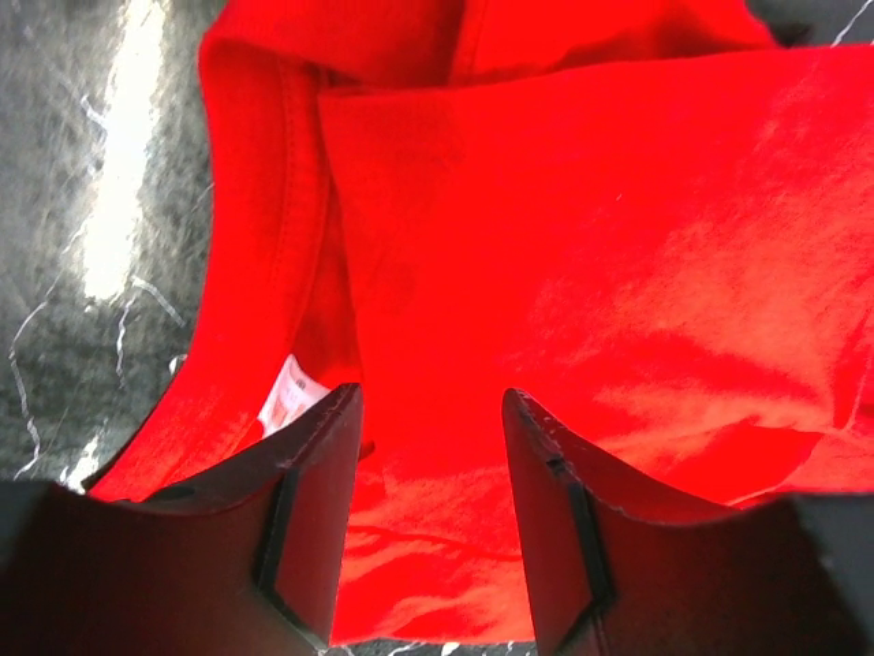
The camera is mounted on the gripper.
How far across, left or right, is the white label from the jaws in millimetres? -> left 39
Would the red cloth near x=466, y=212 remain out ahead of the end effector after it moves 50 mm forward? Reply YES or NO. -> NO
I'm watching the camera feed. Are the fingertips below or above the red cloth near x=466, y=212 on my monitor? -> below
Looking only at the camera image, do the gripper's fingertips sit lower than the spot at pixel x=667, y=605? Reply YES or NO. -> NO
